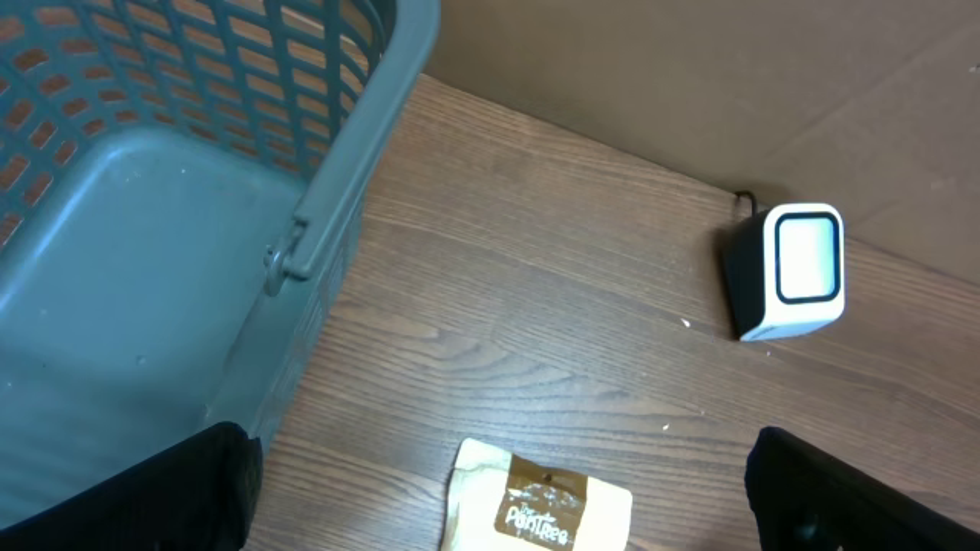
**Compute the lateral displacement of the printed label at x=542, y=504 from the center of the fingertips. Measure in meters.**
Right 0.041 m

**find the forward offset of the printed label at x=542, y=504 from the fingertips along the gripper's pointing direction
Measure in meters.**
0.211 m

